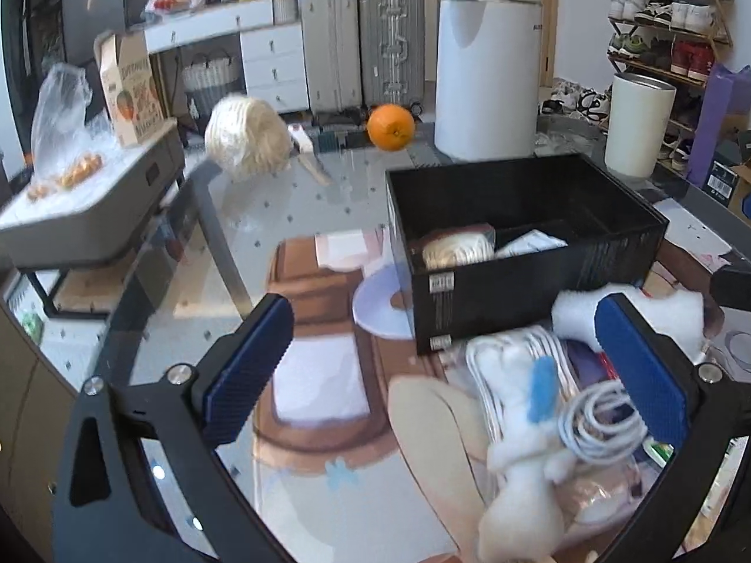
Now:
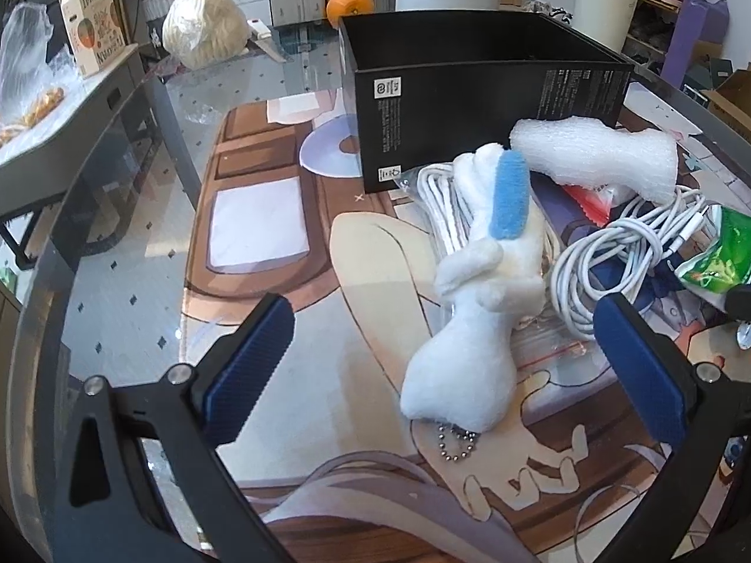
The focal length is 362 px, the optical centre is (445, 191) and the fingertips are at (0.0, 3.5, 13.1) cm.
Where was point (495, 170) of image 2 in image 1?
[534, 375]
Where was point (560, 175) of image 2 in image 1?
[597, 345]
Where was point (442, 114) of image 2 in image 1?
[490, 294]
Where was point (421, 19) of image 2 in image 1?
[464, 173]
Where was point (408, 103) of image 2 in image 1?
[459, 293]
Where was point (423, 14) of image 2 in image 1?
[467, 168]
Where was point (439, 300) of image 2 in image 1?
[488, 464]
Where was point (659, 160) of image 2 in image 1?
[687, 321]
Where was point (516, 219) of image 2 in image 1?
[551, 407]
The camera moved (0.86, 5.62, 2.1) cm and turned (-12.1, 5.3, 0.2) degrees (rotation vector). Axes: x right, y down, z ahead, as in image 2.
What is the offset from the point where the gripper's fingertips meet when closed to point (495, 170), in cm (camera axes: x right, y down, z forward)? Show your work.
In image 1: (534, 375)
Lens distortion: too large to triangulate
Estimated depth ≈ 14.6 cm
Right of the camera = (x - centre x) · depth / focal length = (495 - 445) · 14.6 / 362 = 2.0 cm
Down from the camera = (y - centre y) · depth / focal length = (170 - 191) · 14.6 / 362 = -0.8 cm
Offset = (right, down, depth) - fingertips = (2.0, -0.8, 14.6) - (0.0, 3.5, 13.1) = (2.0, -4.3, 1.5) cm
Would closing now pinch that exact spot? no
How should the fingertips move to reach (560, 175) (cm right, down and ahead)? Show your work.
In image 1: (597, 345)
Lens distortion: too large to triangulate
Estimated depth ≈ 18.1 cm
Right of the camera ≈ 5.9 cm
Down from the camera ≈ -0.8 cm
Offset = (right, down, depth) - fingertips = (5.9, -0.8, 18.1) - (0.0, 3.5, 13.1) = (5.9, -4.3, 5.0) cm
Would closing now pinch that exact spot? no
